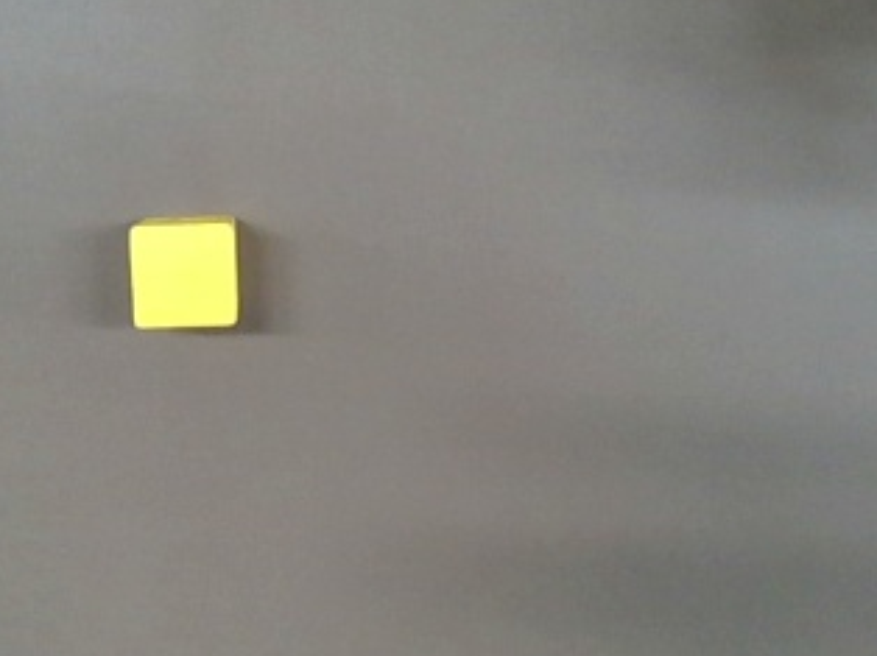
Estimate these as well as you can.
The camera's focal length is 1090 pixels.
- Looking at the yellow block, how wide is it, in millimeters?
= 49
